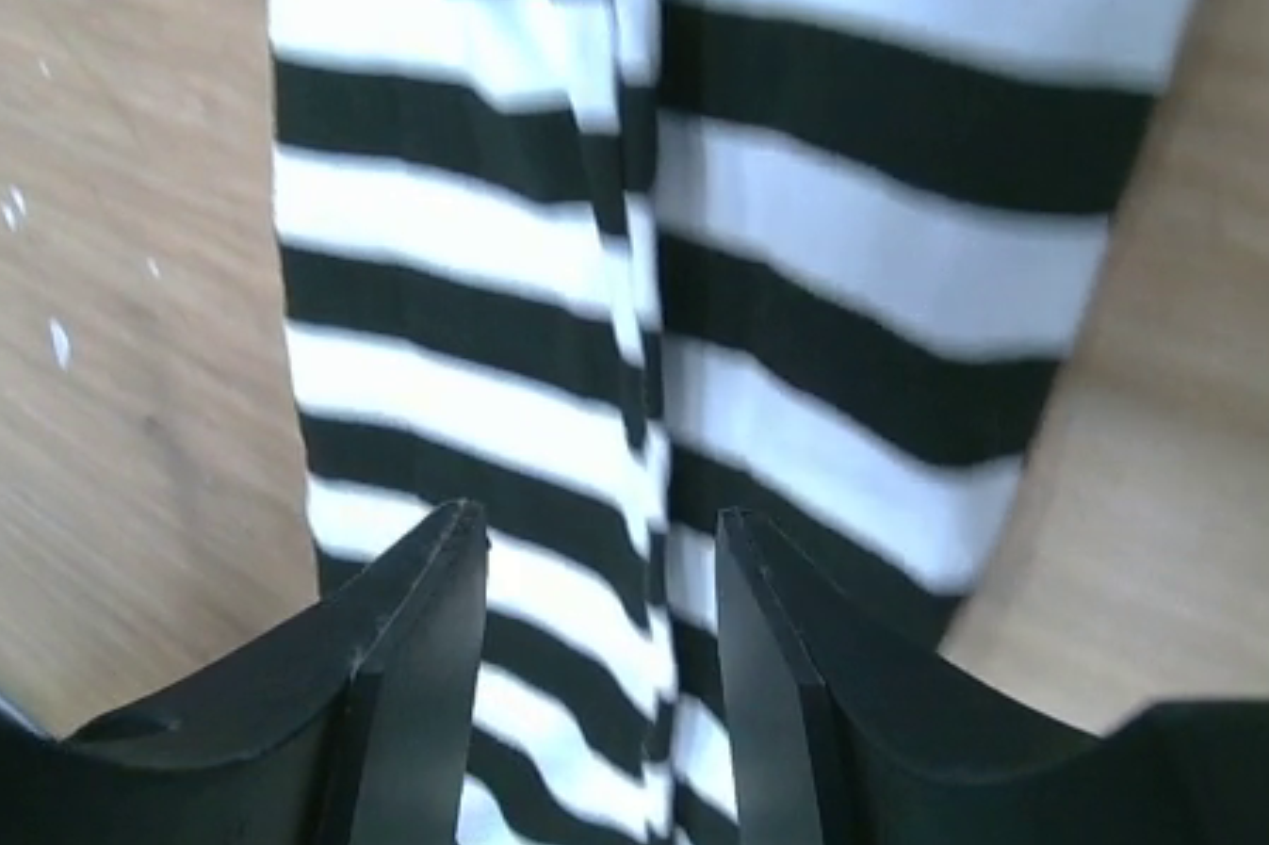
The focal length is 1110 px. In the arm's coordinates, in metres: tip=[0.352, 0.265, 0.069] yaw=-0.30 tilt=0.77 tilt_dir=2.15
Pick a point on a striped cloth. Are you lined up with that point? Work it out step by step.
Striped cloth: pixel (727, 52)
Going straight down, the gripper lands at: (758, 416)
Gap right in the picture ≈ -0.007 m
Gap up in the picture ≈ 0.057 m
Picture right, in the arm's axes = (cos(yaw), sin(yaw)) = (cos(-0.30), sin(-0.30)) = (0.955, -0.296)
Picture up, in the arm's axes = (-sin(yaw), cos(yaw)) = (0.296, 0.955)
Move = gap right × picture right + gap up × picture up = -0.007 × (0.955, -0.296) + 0.057 × (0.296, 0.955) = (0.010, 0.057) m
Goal = tip + move = (0.352, 0.265) + (0.010, 0.057) = (0.362, 0.322) m
Length of the move = √(0.010² + 0.057²) = 0.058 m
Lined up (within 0.02 m)? 0.058 ≥ 0.02, so no
